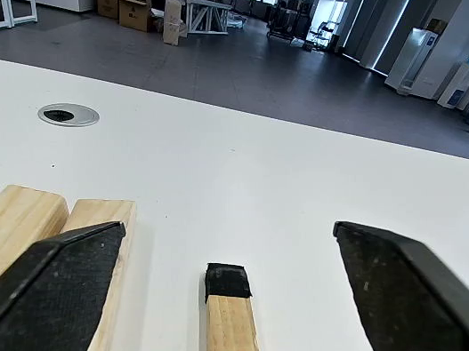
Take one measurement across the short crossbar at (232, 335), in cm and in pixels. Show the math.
Real size ≈ 2.5 cm
Endpoints: (206, 337), (255, 335)
Apparent size = √((255 − 206)² + (337 − 335)²) = 49 px
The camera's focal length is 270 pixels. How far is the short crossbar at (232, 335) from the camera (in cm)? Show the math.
Distance from the camera = focal length × real size / apparent size = 270 × 2.5 / 49 = 13.8 cm
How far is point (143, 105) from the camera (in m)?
0.365
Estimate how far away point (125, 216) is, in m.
0.175
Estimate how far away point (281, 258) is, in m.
0.210
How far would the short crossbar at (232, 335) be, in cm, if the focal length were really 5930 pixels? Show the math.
Distance from the camera = focal length × real size / apparent size = 5930 × 2.5 / 49 = 302.6 cm
